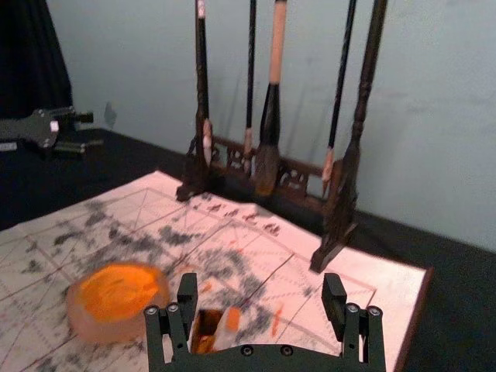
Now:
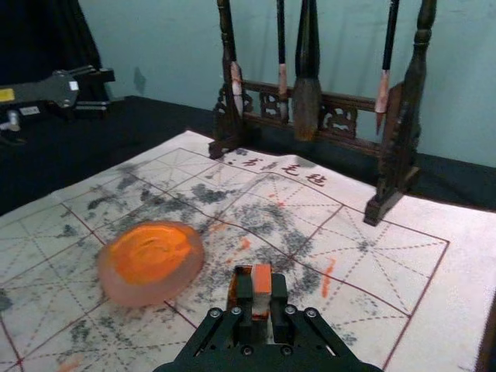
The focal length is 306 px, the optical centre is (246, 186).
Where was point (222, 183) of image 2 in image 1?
[187, 226]
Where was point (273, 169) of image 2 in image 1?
[234, 216]
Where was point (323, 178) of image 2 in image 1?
[278, 228]
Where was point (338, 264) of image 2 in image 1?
[286, 307]
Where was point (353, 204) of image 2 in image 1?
[302, 253]
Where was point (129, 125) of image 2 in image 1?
[98, 159]
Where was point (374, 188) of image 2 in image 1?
[319, 240]
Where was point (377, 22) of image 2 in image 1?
[327, 101]
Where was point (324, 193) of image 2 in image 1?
[277, 242]
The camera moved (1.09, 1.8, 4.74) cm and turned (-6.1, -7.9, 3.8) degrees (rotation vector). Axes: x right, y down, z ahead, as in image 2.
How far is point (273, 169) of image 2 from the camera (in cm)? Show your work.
In image 1: (234, 216)
Lens distortion: small
Without the rotation = (234, 216) rotated by (6.1, 7.9, -3.8) degrees = (277, 183)
Shift in y = 183 - 169 = 14 px
Pixels from centre = 183 - 186 = -3 px
Depth = (focal length * move down - pixels from centre * move ahead) / shift = (306 * 1.8 - (-3) * 4.74) / 14 = (550.8 - (-14.22)) / 14 = 565.02 / 14 = 40.4 cm
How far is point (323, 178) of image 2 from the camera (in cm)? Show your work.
In image 1: (278, 228)
Lens distortion: small
Without the rotation = (278, 228) rotated by (6.1, 7.9, -3.8) degrees = (323, 192)
Shift in y = 192 - 178 = 14 px
Pixels from centre = 192 - 186 = 6 px
Depth = (focal length * move down - pixels from centre * move ahead) / shift = (306 * 1.8 - 6 * 4.74) / 14 = (550.8 - 28.44) / 14 = 522.36 / 14 = 37.3 cm
